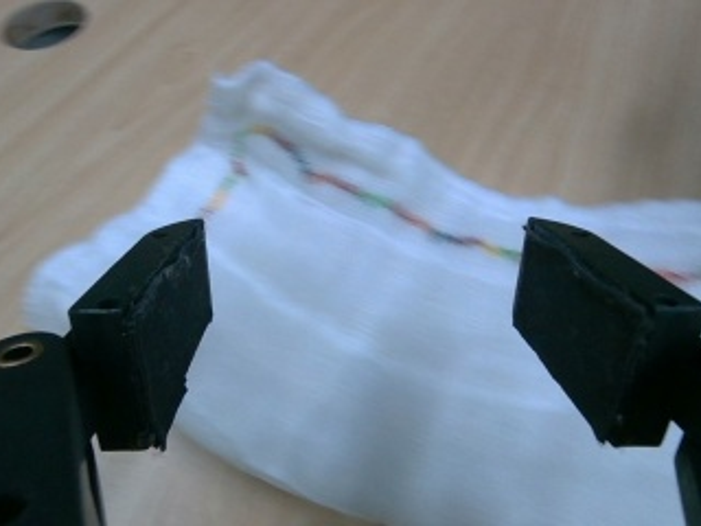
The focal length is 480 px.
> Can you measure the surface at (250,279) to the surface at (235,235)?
2.3 centimetres
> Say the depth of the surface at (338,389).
16.7 centimetres
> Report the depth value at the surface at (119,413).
7.2 centimetres
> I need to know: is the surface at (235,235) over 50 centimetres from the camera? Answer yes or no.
No
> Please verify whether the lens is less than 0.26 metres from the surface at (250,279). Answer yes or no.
Yes
